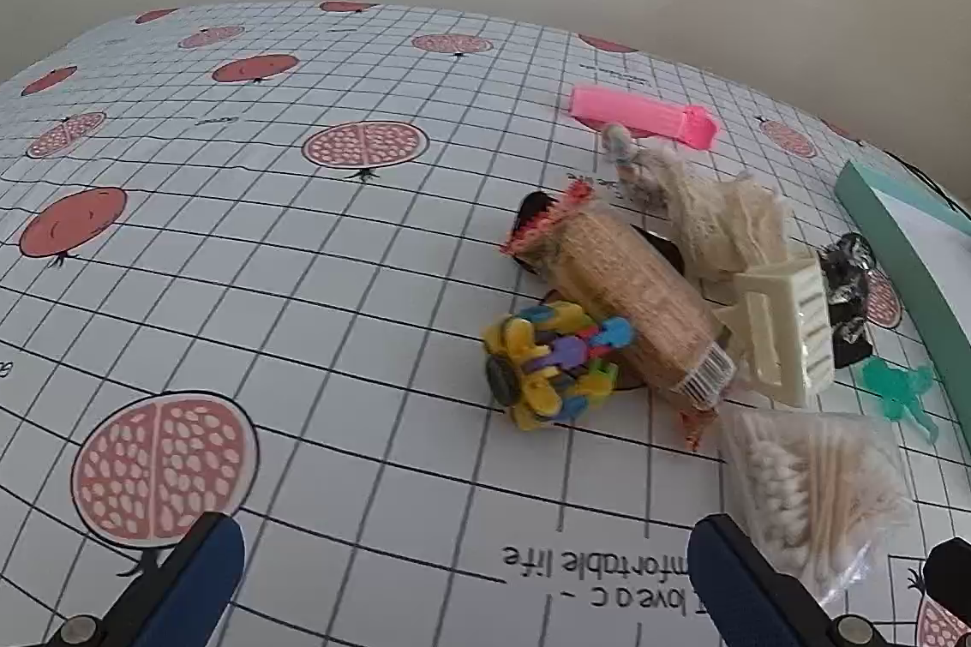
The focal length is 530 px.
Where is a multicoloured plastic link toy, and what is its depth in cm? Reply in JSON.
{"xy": [548, 371], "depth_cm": 15.0}
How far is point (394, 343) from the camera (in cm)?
19.4
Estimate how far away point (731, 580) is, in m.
0.085
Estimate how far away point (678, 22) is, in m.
0.473
